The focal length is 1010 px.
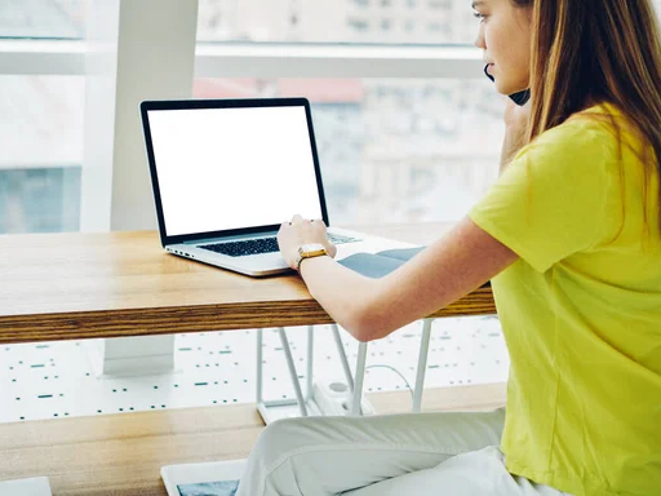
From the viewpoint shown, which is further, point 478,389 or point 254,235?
point 478,389

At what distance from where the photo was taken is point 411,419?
1525 millimetres

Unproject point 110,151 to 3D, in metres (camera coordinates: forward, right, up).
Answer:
(2.69, -0.59, 0.26)

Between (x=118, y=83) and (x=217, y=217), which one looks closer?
(x=217, y=217)

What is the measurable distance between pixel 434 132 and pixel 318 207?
5.28 ft

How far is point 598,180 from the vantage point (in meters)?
1.21

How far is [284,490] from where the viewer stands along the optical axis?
4.72ft

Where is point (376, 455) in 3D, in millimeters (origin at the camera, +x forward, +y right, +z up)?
(1461, 66, -300)

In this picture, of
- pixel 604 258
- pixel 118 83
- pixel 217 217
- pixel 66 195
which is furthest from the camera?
pixel 66 195

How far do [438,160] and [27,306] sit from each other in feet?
7.70

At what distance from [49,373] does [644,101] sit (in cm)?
209

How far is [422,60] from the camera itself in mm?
3182

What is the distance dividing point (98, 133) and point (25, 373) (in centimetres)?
72

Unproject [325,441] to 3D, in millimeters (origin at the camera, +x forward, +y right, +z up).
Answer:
(1471, -7, -282)

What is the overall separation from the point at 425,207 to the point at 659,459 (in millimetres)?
2395

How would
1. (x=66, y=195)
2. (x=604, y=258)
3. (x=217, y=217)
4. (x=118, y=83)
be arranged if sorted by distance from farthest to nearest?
1. (x=66, y=195)
2. (x=118, y=83)
3. (x=217, y=217)
4. (x=604, y=258)

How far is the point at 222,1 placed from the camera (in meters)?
3.03

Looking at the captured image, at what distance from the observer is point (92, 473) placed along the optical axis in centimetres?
234

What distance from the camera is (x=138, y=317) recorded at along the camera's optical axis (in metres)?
1.47

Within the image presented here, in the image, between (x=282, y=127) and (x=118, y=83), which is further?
(x=118, y=83)

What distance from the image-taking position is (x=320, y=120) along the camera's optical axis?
3389 millimetres

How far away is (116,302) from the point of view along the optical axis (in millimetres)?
1498

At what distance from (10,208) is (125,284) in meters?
1.63
